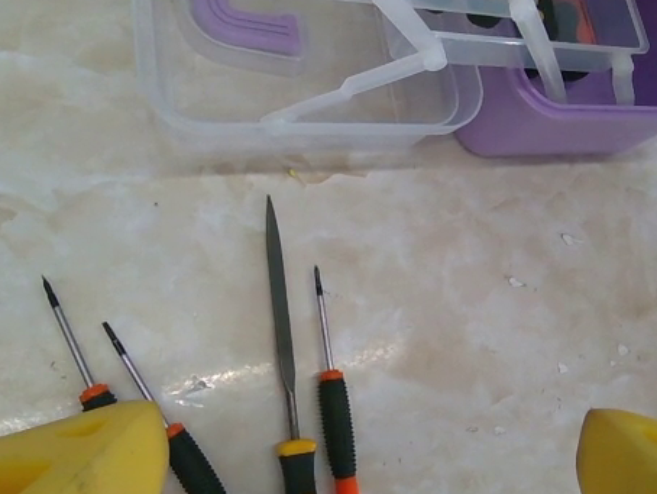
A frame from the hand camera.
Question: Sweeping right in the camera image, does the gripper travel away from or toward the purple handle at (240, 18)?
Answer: away from

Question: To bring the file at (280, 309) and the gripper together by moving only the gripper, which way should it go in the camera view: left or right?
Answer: left

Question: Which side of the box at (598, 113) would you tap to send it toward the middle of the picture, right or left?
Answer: right

